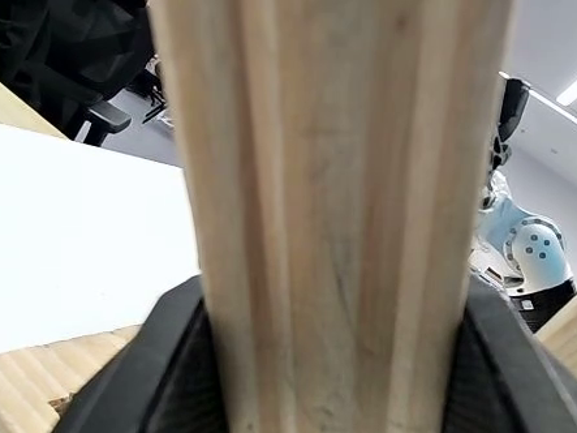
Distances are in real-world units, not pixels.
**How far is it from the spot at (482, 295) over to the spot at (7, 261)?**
It's about 12.4 inches.

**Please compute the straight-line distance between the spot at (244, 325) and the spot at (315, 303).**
Around 0.5 inches, point to point.

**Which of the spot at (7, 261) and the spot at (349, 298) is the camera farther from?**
The spot at (7, 261), I'd say.

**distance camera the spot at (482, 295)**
Depth: 2.7 inches.

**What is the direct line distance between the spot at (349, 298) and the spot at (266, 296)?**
They're about 0.5 inches apart.

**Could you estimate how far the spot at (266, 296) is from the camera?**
The camera is 2.6 inches from the spot at (266, 296).

